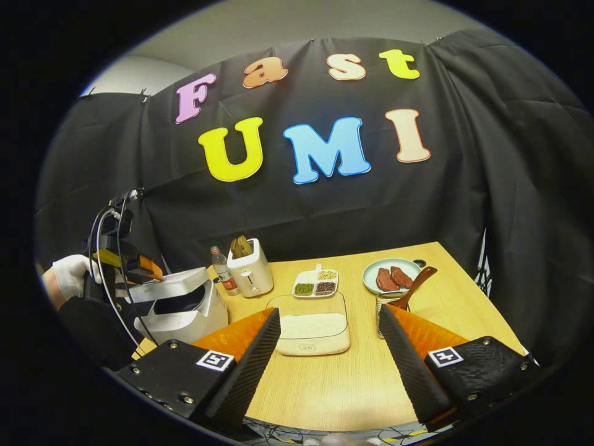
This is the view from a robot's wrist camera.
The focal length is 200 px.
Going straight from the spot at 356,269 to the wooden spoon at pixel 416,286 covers 35.0 cm.
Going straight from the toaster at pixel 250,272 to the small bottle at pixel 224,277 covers 11.8 cm.
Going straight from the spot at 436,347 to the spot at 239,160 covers 91.1 cm.
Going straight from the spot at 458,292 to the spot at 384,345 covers 29.8 cm.
